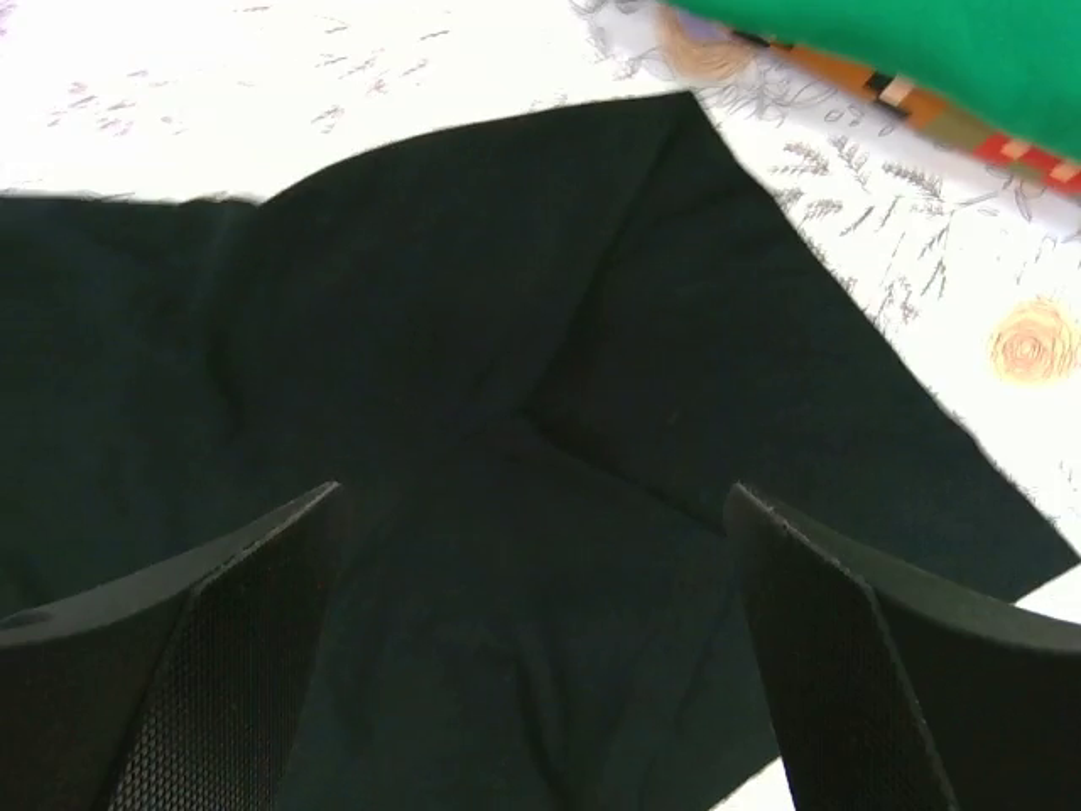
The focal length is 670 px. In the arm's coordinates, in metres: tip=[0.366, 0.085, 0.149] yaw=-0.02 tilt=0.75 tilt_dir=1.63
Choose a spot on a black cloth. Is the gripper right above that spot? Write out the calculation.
Black cloth: at (546, 328)
Going straight down, the gripper lands at: (561, 419)
Offset right in the image ≈ -0.006 m
Offset up in the image ≈ 0.038 m
Image right, in the arm's axes = (cos(yaw), sin(yaw)) = (cos(-0.02), sin(-0.02)) = (1.000, -0.020)
Image up, in the arm's axes = (-sin(yaw), cos(yaw)) = (0.020, 1.000)
Move = offset right * image right + offset up * image up = -0.006 * (1.000, -0.020) + 0.038 * (0.020, 1.000) = (-0.005, 0.038) m
Goal = tip + move = (0.366, 0.085) + (-0.005, 0.038) = (0.361, 0.123) m
Length of the move = sqrt((-0.005)^2 + 0.038^2) = 0.038 m
Lined up (within 0.02 m)? 0.038 >= 0.02, so no
